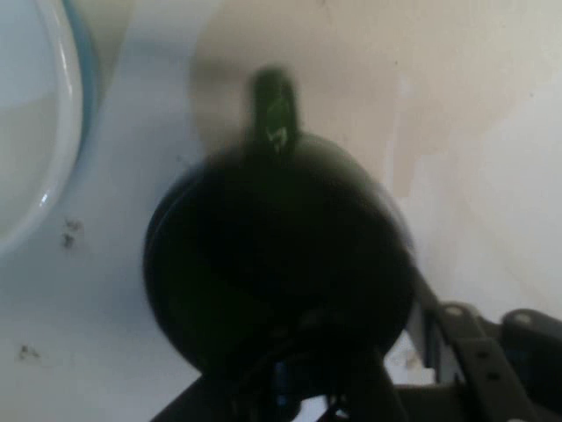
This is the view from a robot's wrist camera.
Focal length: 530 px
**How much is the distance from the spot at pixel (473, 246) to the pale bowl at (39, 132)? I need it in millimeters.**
about 189 millimeters

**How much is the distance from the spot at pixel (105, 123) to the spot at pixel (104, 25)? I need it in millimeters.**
about 39 millimeters

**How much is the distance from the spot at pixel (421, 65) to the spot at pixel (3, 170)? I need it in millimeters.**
about 178 millimeters

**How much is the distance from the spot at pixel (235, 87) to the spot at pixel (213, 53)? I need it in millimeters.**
about 16 millimeters

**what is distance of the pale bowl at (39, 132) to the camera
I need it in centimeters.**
about 22.2 centimeters

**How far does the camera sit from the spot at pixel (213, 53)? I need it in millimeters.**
about 214 millimeters

